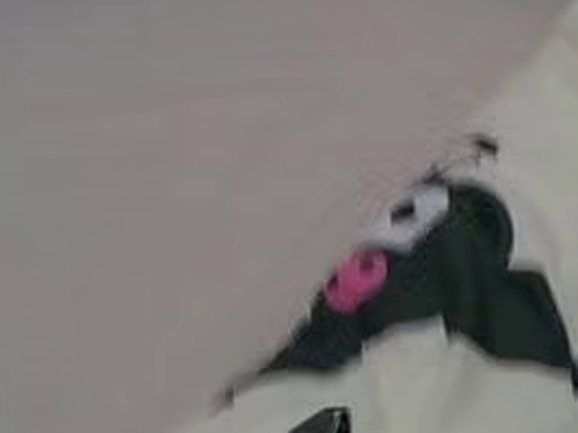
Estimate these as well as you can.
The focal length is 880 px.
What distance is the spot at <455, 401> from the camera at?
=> Roughly 37.5 cm.
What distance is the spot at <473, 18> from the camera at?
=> Roughly 86.3 cm.
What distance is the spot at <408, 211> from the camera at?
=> Roughly 50.0 cm.
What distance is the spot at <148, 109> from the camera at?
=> Roughly 80.8 cm.
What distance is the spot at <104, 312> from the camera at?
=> Roughly 54.9 cm.
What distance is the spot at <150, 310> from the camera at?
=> Roughly 54.3 cm.
